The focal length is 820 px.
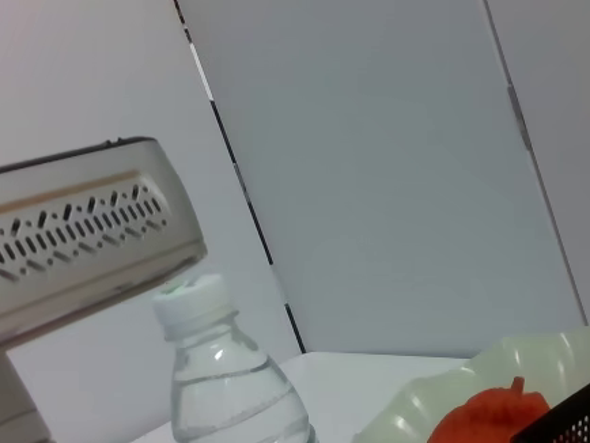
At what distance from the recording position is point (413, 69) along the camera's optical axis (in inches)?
25.00

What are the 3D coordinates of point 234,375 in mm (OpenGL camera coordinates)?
(-25, -64, -342)

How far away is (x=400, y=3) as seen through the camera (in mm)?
624

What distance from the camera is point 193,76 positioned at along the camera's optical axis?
0.885m

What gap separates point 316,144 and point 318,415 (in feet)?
0.814

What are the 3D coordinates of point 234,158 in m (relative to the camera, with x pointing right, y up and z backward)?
(-0.065, 0.068, -0.897)

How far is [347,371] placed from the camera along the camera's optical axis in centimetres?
78.6

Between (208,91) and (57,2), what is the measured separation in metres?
0.168

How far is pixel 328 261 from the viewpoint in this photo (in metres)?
0.822

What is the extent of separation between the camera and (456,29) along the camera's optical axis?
0.588m

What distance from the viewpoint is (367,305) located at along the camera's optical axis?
0.792m

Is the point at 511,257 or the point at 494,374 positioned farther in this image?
the point at 511,257

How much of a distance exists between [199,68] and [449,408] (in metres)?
0.523

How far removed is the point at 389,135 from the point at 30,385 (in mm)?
414

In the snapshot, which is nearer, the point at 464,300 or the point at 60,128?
the point at 464,300

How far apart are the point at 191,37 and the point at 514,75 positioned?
1.392 ft

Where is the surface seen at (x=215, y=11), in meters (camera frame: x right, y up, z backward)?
(-0.078, 0.207, -0.829)

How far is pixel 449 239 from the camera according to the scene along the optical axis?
26.30 inches

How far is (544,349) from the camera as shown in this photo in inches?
19.59

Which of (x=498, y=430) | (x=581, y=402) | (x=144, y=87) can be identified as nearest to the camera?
(x=581, y=402)

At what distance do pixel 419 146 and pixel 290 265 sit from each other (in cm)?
26.9

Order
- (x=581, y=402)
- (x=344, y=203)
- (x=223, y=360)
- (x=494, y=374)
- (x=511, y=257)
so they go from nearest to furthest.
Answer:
1. (x=581, y=402)
2. (x=223, y=360)
3. (x=494, y=374)
4. (x=511, y=257)
5. (x=344, y=203)

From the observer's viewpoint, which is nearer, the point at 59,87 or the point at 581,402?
the point at 581,402
